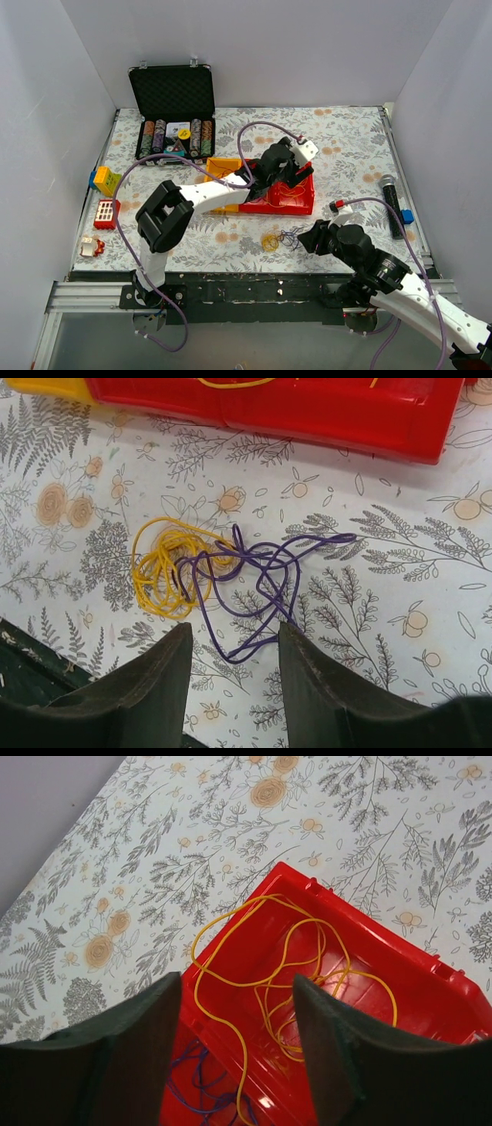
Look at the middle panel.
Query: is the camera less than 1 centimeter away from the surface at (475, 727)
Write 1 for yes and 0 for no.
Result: 0
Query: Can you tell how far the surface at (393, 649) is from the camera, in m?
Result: 0.192 meters or so.
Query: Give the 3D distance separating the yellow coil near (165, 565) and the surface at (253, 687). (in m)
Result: Around 0.102 meters, point to point.
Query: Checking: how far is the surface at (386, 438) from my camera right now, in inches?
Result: 7.1 inches or so.
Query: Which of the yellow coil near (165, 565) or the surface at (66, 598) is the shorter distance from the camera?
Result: The yellow coil near (165, 565) is closer.
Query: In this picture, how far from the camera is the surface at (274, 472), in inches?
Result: I'd estimate 9.5 inches.
